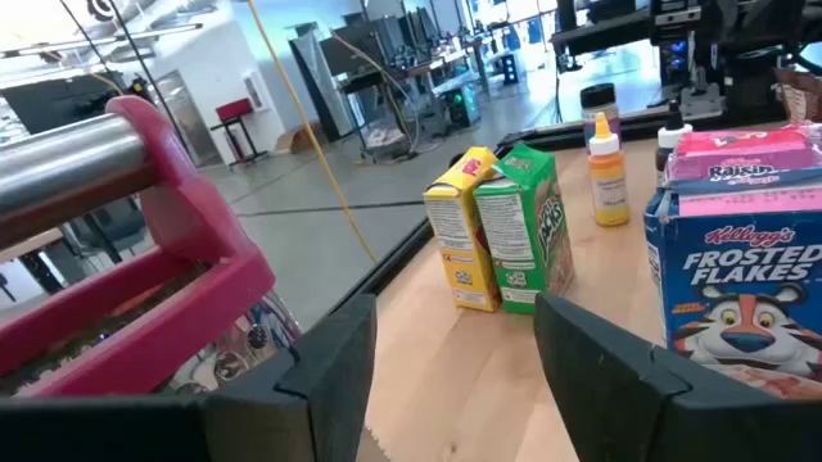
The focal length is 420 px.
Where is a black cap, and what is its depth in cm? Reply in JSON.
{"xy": [597, 95], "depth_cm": 55.2}
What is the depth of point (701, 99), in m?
0.65
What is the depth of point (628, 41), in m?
1.07
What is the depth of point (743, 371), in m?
0.22
